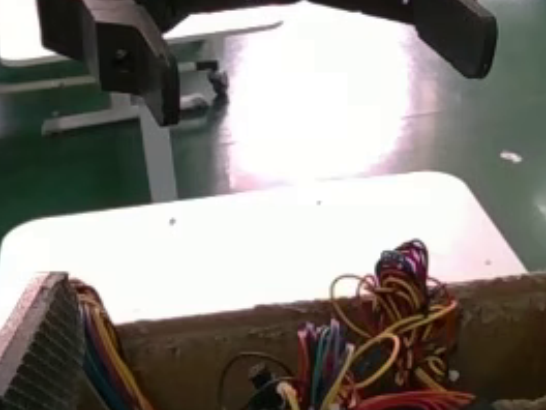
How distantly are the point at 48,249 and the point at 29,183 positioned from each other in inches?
63.89

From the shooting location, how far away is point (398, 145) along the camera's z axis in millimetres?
2701

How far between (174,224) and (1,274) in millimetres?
209

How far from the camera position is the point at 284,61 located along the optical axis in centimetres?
329.2

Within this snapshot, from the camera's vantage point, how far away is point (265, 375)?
1.344ft

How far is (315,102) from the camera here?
9.765 feet

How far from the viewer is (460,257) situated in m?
1.01

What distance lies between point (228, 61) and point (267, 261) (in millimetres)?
2379

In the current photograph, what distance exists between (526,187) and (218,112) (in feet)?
3.39

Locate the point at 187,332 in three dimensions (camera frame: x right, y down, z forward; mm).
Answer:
(-46, 69, 488)

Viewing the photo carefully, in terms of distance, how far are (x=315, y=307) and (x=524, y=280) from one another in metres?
0.12

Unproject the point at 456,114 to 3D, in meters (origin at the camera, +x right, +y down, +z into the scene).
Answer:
(0.578, -0.281, 2.843)

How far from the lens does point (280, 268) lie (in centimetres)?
100.4

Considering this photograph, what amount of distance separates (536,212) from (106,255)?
1.56 m

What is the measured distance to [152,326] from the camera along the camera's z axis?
48.6 cm

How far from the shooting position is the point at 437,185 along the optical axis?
114.6 centimetres

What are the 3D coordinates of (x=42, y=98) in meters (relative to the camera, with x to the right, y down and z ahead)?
(-0.787, -0.361, 3.139)

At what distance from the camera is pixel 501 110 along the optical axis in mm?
2862
